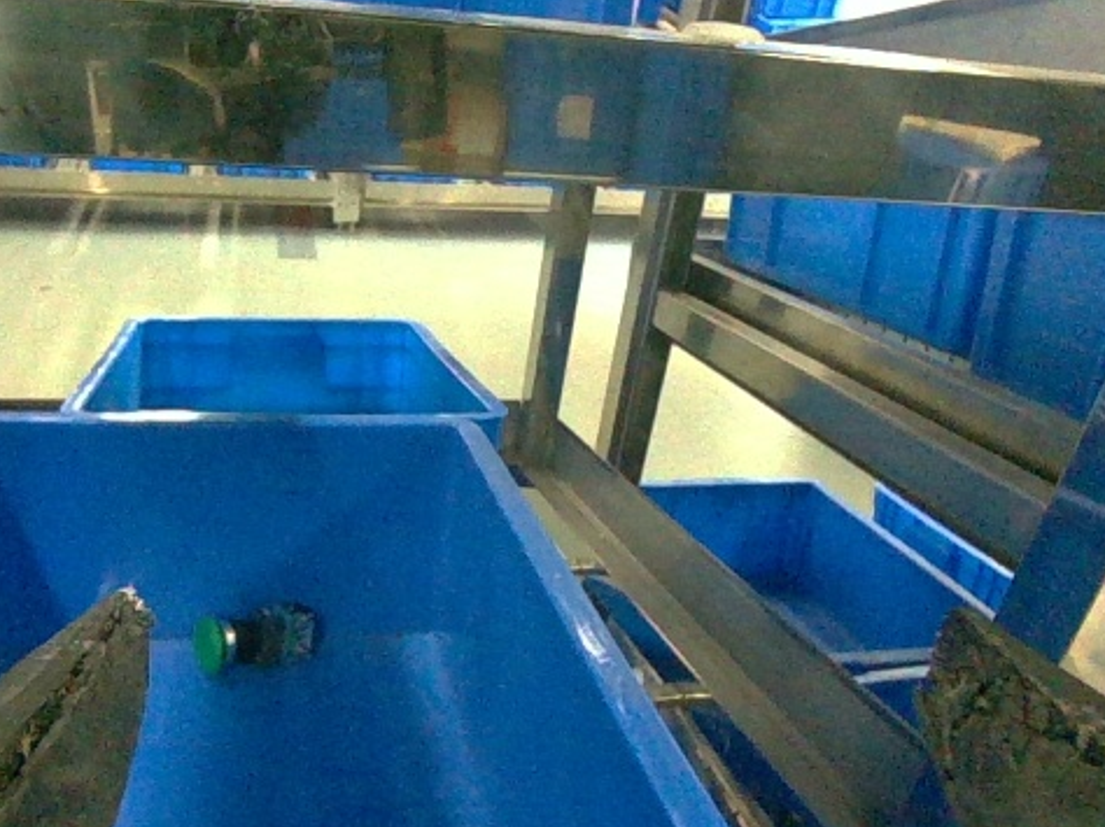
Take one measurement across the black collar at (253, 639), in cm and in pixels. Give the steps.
Actual span ~ 8.3 cm
Opposite edges: (194, 651), (317, 627)
Apparent span = sqrt((317 - 194)**2 + (651 - 627)**2) = 125 px
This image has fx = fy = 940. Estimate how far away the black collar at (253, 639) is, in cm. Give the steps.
Distance = focal length * actual span / apparent span = 940 * 8.3 / 125 = 62.4 cm
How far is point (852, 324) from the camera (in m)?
0.79
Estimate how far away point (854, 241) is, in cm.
93.7
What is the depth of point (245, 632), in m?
0.62
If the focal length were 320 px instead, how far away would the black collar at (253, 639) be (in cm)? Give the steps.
Distance = focal length * actual span / apparent span = 320 * 8.3 / 125 = 21.2 cm
